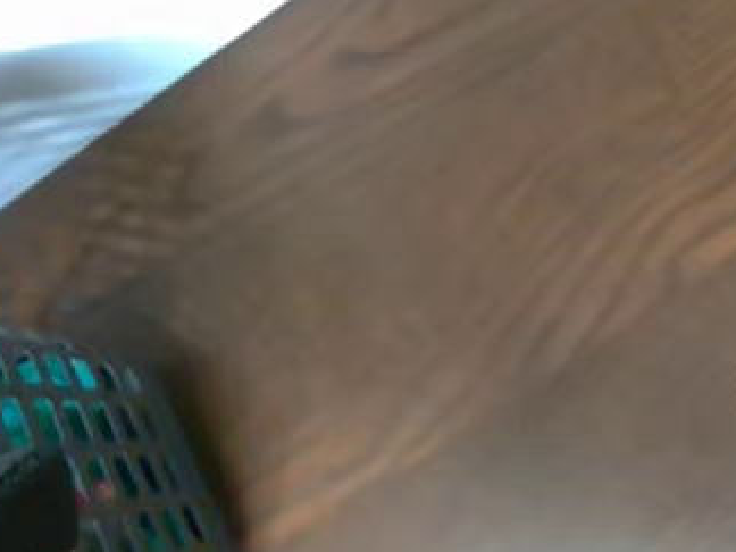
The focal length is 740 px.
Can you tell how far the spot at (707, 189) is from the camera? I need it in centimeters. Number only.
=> 44.3
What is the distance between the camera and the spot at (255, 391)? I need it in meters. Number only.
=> 0.553
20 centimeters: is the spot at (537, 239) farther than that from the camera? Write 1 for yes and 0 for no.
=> 1
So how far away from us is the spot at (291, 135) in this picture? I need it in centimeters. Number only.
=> 57.2
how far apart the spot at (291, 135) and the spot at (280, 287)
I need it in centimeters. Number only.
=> 11.6
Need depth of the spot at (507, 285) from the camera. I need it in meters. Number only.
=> 0.488
